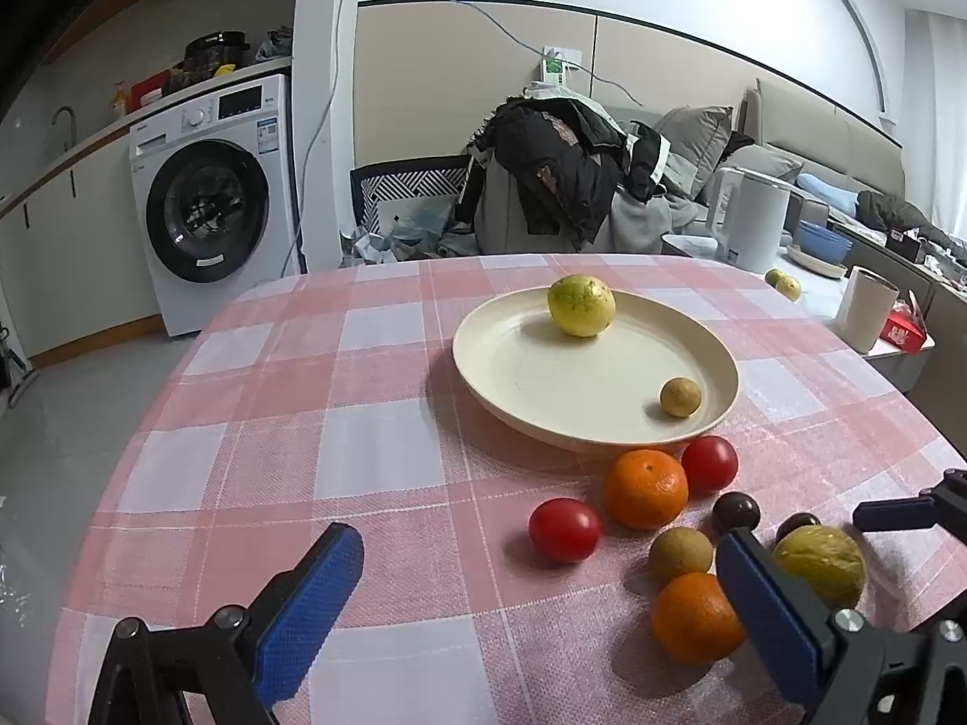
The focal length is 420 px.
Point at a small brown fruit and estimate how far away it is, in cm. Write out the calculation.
Position in the image: (681, 397)
Edges: (674, 418), (686, 377)
Span in the image = sqrt((686 - 674)**2 + (418 - 377)**2) = 43 px
Real span ~ 2.7 cm
Distance = focal length * real span / span in the image = 420 * 2.7 / 43 = 26.4 cm
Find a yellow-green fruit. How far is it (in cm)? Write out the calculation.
Position in the image: (581, 306)
Edges: (547, 306), (615, 306)
Span in the image = 615 - 547 = 68 px
Real span ~ 5.4 cm
Distance = focal length * real span / span in the image = 420 * 5.4 / 68 = 33.4 cm
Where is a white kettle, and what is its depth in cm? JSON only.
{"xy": [753, 218], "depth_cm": 77.4}
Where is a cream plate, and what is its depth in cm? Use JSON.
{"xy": [523, 380], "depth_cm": 28.8}
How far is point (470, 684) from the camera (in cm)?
13.7
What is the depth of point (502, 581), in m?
0.176
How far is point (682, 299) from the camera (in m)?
0.433
